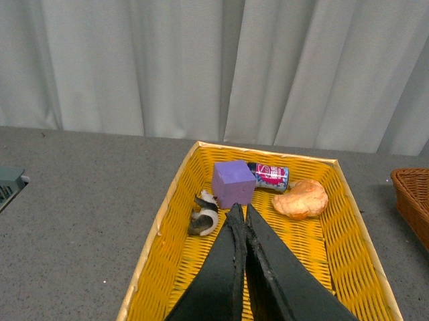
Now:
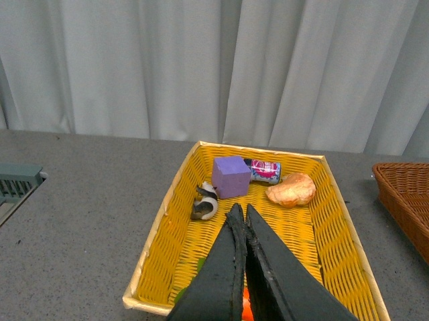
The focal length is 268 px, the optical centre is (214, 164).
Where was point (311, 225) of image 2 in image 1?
[322, 240]
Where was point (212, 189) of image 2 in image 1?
[212, 199]
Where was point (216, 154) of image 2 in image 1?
[216, 156]
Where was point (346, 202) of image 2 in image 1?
[361, 212]
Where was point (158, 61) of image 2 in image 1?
[152, 51]
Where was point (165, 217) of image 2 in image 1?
[158, 238]
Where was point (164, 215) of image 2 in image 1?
[157, 235]
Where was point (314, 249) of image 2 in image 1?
[326, 270]
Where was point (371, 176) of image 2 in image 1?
[387, 181]
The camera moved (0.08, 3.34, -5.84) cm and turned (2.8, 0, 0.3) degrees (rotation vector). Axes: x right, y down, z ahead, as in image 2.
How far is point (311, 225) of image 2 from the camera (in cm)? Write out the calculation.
Same point in image 1: (322, 240)
Lens distortion: small
Corrected for the turn = (322, 240) rotated by (-2.8, 0, -0.3) degrees = (324, 254)
Shift in y = 254 - 225 = 29 px
Pixels from centre = 254 - 164 = 90 px
Depth = (focal length × move down - pixels from centre × move ahead) / shift = (268 × 3.34 - 90 × (-5.84)) / 29 = (895.12 - (-525.6)) / 29 = 1420.72 / 29 = 49.0 cm
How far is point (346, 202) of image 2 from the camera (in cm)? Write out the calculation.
Same point in image 1: (361, 212)
Lens distortion: small
Corrected for the turn = (361, 212) rotated by (-2.8, 0, -0.3) degrees = (363, 225)
Shift in y = 225 - 202 = 23 px
Pixels from centre = 225 - 164 = 61 px
Depth = (focal length × move down - pixels from centre × move ahead) / shift = (268 × 3.34 - 61 × (-5.84)) / 23 = (895.12 - (-356.24)) / 23 = 1251.36 / 23 = 54.4 cm
